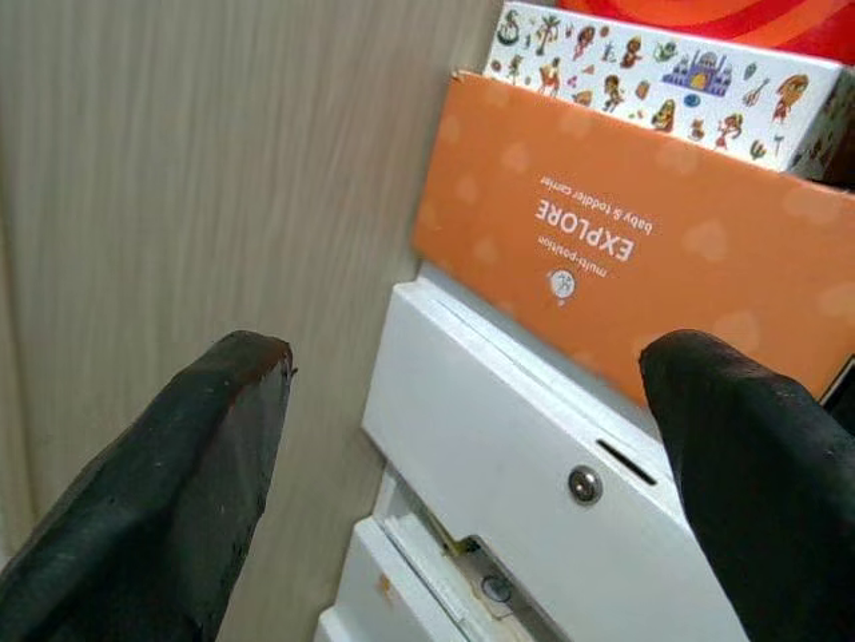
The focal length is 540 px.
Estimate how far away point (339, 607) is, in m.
0.573
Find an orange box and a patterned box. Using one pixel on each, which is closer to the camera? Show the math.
Orange box: pixel (609, 233), depth: about 27.6 cm
Patterned box: pixel (776, 110), depth: about 23.6 cm
Depths: 23.6 < 27.6
Answer: patterned box
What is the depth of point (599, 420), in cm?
29.2
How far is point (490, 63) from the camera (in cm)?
34.0
